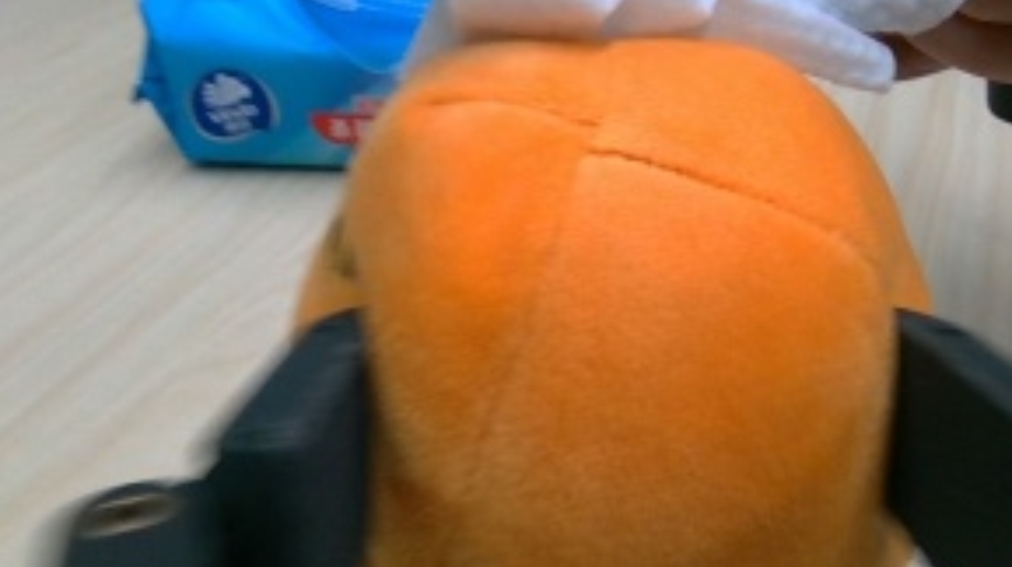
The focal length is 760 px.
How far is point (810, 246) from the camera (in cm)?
8.1
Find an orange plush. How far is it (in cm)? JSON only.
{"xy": [618, 257], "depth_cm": 7.7}
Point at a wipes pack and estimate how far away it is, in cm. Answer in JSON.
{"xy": [285, 12], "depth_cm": 28.3}
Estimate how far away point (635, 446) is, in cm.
7.5
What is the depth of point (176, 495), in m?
0.063
